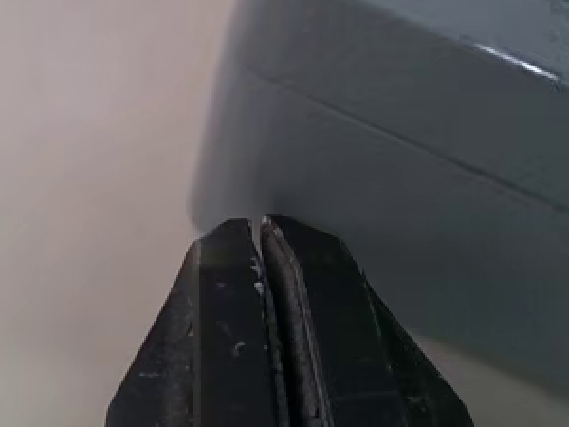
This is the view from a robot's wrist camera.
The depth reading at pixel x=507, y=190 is 76 millimetres.
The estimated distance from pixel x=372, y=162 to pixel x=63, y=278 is 52 millimetres.
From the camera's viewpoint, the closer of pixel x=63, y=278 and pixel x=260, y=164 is pixel x=260, y=164.
